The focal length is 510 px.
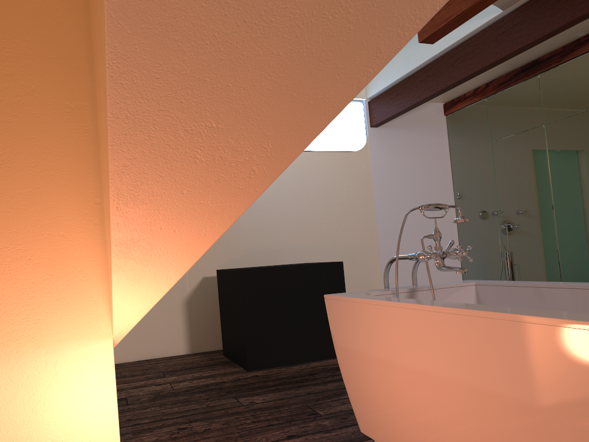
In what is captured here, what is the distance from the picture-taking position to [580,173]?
4.41m

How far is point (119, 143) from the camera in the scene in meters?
0.96

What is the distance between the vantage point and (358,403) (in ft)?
6.86

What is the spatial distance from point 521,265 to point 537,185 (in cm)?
80

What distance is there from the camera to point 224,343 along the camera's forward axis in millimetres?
4479

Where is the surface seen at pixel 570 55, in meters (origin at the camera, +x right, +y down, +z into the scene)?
(2.40, -1.62, 4.43)

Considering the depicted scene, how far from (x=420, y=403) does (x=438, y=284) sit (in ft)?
2.86

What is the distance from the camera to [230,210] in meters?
1.24

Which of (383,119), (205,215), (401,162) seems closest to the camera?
(205,215)

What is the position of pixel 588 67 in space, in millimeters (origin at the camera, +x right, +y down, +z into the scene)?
(2479, -1468, 4295)

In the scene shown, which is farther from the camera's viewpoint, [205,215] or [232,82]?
[205,215]

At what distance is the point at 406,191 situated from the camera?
5730mm

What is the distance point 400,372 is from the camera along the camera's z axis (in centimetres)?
174

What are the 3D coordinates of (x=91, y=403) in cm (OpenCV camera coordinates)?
(-67, 54, 168)

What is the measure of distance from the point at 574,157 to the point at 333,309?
337cm

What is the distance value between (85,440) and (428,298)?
147 centimetres

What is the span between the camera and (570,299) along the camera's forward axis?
1.90 m

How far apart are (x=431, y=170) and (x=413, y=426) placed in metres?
4.55

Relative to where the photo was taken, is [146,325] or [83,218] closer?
[83,218]

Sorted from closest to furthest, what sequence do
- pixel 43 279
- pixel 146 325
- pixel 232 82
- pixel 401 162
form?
pixel 232 82 < pixel 43 279 < pixel 146 325 < pixel 401 162

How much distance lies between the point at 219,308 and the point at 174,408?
64.1 inches

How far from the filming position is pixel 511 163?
512 cm

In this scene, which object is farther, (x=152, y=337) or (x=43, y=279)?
(x=152, y=337)
